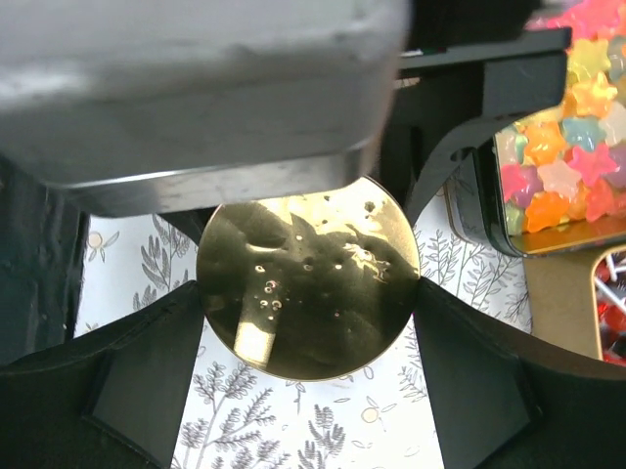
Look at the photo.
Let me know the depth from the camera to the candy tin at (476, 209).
162 mm
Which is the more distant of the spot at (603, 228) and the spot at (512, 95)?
the spot at (603, 228)
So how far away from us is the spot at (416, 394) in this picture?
216 mm
